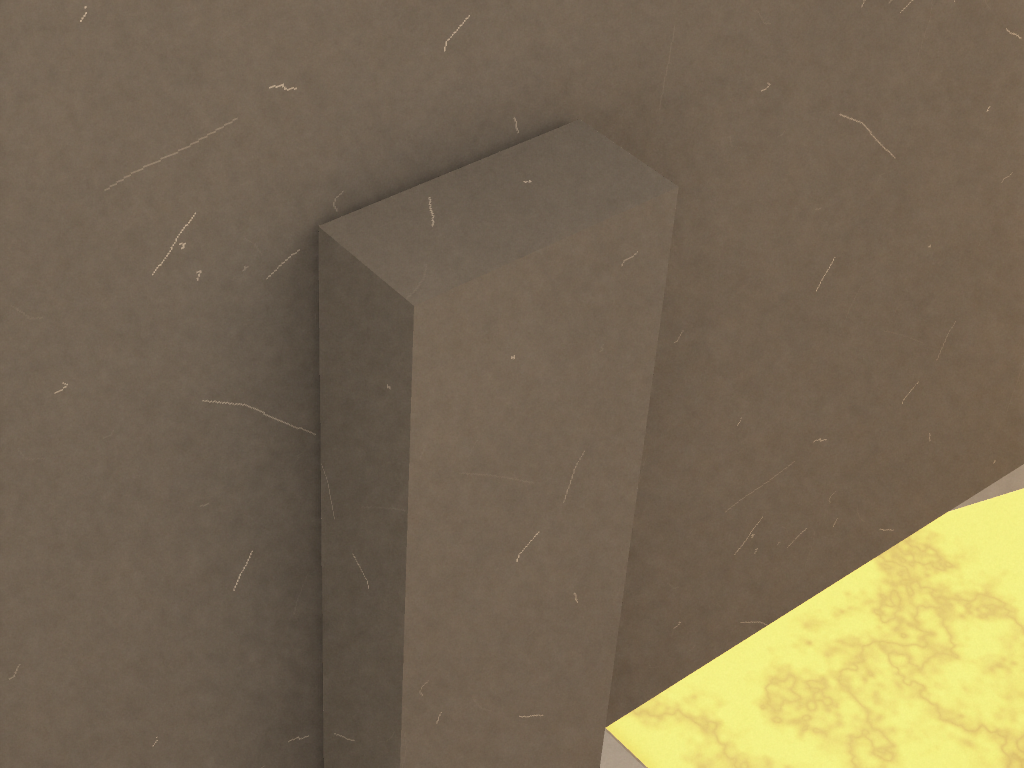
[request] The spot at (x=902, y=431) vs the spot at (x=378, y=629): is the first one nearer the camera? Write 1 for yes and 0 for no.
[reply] 0
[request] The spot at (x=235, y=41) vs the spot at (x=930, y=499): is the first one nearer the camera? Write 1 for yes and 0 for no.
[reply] 1
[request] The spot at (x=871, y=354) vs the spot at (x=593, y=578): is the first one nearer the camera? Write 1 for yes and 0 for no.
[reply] 0
